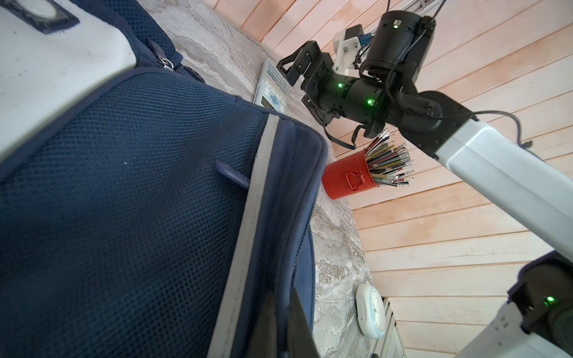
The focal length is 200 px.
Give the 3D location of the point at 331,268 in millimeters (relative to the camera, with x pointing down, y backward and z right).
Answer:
(170, -432, 108)

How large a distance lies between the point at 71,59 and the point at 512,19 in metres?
0.786

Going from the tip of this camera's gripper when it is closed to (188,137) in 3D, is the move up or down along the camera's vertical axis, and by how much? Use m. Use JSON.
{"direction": "up", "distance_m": 0.079}

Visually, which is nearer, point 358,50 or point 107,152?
point 107,152

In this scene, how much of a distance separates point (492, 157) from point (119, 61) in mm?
349

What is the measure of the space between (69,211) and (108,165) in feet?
0.075

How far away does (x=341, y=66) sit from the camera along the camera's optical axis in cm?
35.2

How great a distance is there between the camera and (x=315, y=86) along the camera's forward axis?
0.328 m

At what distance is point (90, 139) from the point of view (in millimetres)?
94

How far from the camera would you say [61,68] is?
0.100 metres

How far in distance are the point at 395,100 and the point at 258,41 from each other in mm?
402

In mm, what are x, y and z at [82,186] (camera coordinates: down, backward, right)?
(1, -85, -84)

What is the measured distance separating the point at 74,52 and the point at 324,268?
431 mm

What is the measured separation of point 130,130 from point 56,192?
4.2cm

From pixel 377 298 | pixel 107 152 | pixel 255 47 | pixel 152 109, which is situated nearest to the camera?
pixel 107 152

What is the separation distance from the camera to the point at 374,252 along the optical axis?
665 millimetres

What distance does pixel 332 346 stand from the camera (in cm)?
36.3

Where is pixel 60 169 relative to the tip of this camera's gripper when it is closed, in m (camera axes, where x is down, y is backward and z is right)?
(-0.057, 0.012, -0.089)

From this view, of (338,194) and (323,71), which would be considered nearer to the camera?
(323,71)

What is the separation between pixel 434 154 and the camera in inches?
9.60

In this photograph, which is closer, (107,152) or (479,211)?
(107,152)

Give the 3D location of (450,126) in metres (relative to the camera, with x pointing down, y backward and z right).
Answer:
(-0.063, -0.230, 0.194)

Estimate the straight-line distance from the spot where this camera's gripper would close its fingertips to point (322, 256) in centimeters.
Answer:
34.9

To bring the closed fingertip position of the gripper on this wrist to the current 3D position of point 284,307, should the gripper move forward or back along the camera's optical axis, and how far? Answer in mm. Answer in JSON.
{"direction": "back", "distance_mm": 18}

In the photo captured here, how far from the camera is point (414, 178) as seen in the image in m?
0.591

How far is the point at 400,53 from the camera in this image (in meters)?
0.250

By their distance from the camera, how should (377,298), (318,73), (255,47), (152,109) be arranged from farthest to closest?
1. (377,298)
2. (255,47)
3. (318,73)
4. (152,109)
